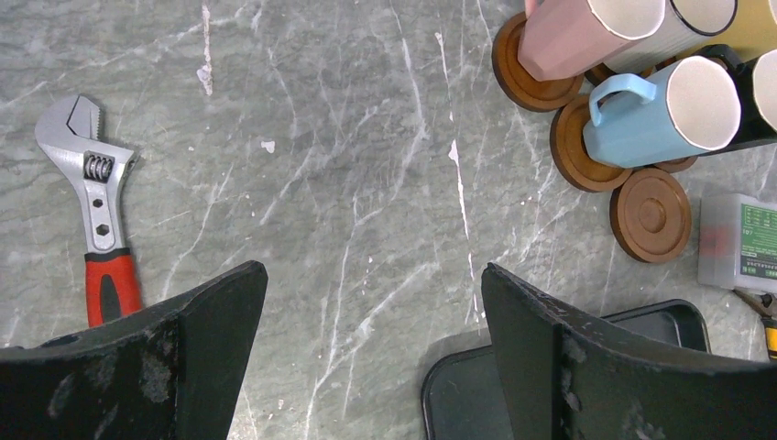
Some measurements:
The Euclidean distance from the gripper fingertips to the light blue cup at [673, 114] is 0.318 m.
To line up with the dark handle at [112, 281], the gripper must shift left.
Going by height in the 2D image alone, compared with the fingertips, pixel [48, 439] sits lower.
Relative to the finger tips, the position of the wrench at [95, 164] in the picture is higher.
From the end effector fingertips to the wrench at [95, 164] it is 0.272 m.
